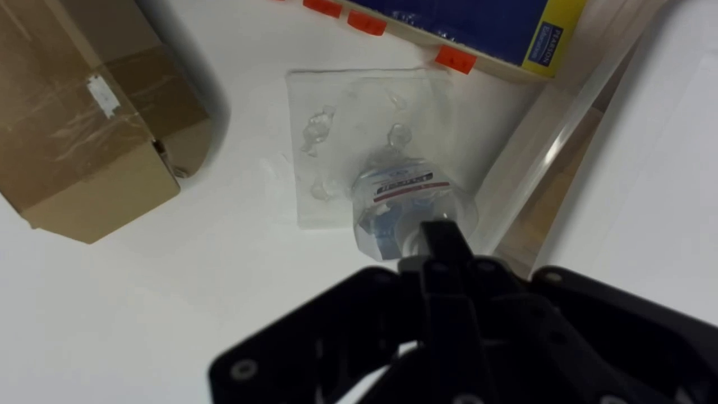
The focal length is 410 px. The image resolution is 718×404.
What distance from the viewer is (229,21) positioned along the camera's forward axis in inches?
11.53

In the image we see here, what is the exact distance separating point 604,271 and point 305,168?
21.5 centimetres

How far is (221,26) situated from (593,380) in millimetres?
306

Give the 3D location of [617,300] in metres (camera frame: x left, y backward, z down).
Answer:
(-0.067, -0.109, 0.026)

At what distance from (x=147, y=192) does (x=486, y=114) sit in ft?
0.83

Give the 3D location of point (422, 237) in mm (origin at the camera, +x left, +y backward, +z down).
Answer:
(-22, -155, 13)

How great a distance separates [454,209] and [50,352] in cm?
37.9

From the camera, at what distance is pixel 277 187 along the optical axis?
33.2cm

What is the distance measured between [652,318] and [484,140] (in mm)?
241

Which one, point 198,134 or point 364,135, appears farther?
point 364,135

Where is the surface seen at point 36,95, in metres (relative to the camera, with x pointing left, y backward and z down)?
(0.198, -0.250, -0.066)

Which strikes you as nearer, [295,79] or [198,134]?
[198,134]

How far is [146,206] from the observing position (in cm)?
28.5

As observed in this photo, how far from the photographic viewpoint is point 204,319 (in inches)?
14.38

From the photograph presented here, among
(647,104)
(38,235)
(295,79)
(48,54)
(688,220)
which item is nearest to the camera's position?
(647,104)

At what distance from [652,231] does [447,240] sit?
0.14 metres

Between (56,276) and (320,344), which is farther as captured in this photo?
(56,276)

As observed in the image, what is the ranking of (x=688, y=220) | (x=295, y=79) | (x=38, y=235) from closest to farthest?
(x=688, y=220), (x=295, y=79), (x=38, y=235)

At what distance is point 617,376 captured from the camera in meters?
0.07

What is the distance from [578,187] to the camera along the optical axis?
21.6 cm

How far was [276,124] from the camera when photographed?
31.7 centimetres

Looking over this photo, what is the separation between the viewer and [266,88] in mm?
308

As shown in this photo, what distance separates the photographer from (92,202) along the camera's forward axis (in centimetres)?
27.6
